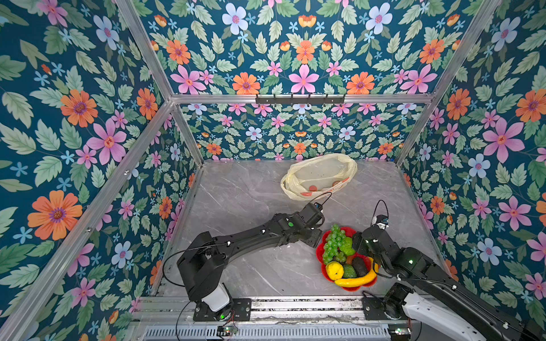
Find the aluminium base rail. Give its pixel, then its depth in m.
(308, 310), 0.766 m
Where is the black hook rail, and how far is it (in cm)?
(291, 100), 94.2 cm
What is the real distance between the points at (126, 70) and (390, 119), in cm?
113.4
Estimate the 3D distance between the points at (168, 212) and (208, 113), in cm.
51.2
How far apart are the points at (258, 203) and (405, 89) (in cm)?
86.7
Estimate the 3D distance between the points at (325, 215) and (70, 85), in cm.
96.6
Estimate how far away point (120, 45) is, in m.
0.695
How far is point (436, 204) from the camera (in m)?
0.968
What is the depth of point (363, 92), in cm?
94.6
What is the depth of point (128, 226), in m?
0.743
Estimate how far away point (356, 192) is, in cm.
110.1
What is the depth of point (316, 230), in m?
0.729
